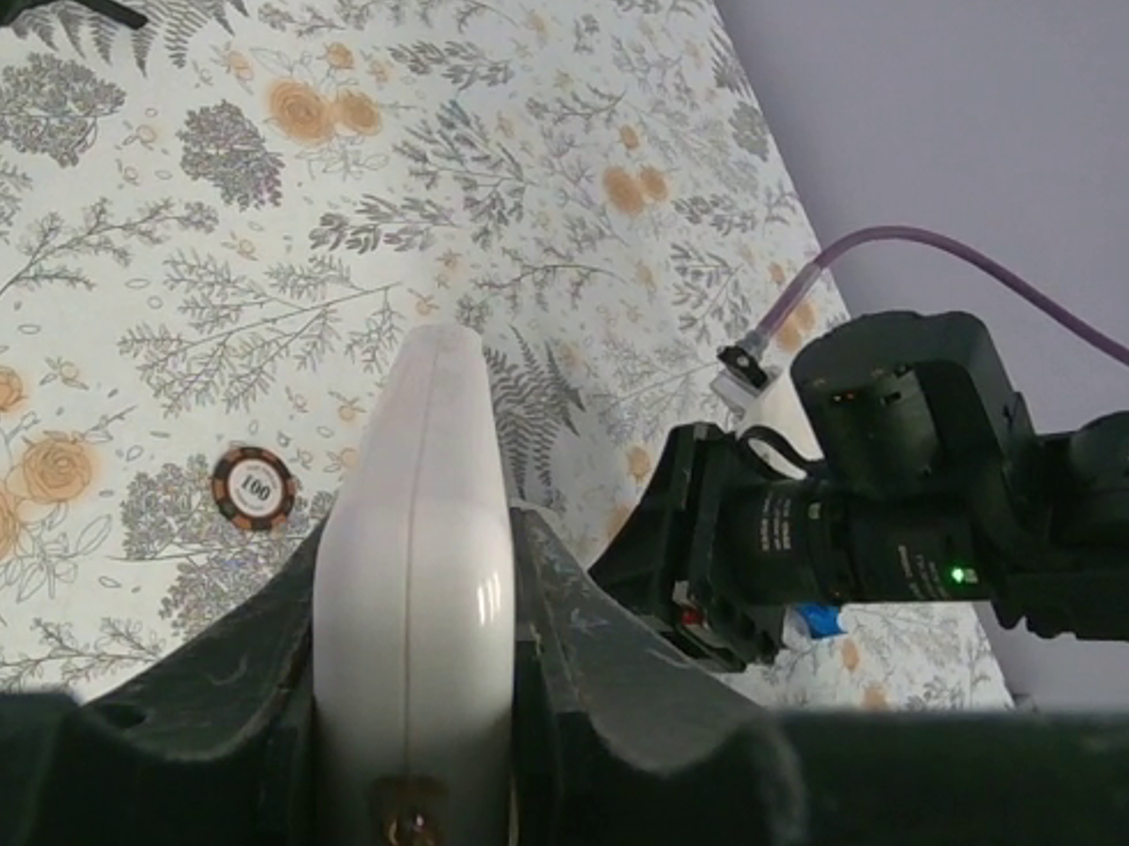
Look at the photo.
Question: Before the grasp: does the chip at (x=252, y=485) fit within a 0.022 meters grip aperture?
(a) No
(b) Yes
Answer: (a) No

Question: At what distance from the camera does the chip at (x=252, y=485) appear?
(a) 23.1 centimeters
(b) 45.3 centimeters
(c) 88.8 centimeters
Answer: (b) 45.3 centimeters

